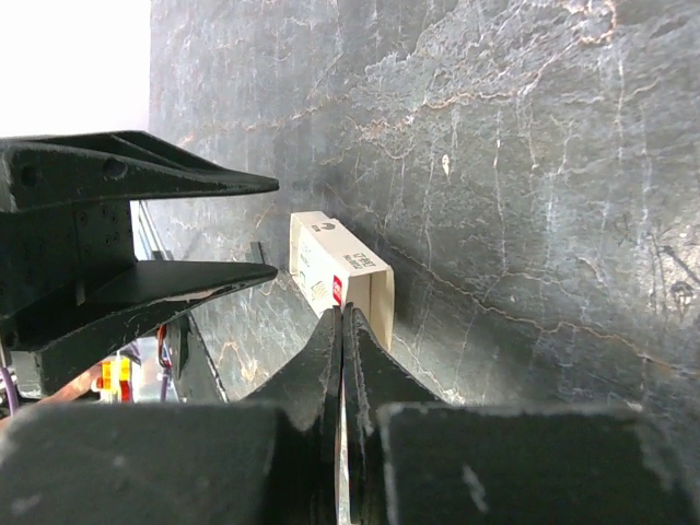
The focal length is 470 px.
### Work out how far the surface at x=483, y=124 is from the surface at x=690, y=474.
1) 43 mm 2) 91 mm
2)

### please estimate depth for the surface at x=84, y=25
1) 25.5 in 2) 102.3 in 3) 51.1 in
1)

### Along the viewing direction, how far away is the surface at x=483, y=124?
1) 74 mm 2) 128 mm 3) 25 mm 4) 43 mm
2)

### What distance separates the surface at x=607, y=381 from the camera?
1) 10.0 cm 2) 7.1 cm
1)

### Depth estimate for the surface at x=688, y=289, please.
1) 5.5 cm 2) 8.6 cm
2)

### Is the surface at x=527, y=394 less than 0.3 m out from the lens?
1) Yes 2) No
1)

